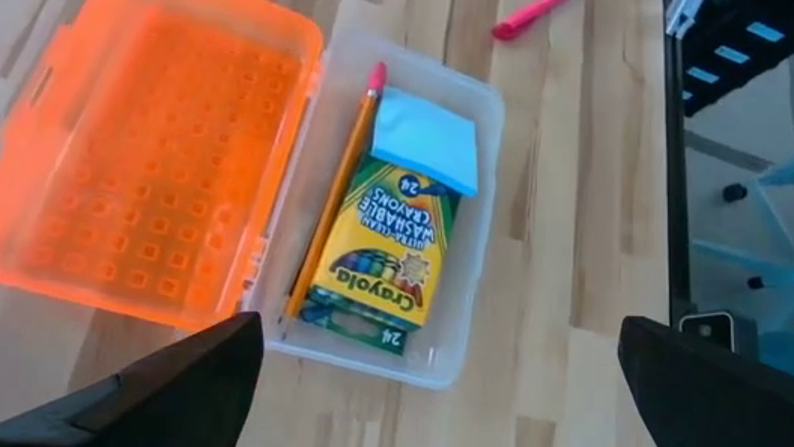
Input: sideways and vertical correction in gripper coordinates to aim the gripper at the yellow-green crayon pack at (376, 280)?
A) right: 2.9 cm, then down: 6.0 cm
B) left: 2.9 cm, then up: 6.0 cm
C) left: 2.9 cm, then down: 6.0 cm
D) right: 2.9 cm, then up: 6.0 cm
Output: C
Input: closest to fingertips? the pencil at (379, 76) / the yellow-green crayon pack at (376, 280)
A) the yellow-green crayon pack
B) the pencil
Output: A
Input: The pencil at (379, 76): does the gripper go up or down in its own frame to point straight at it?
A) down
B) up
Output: B
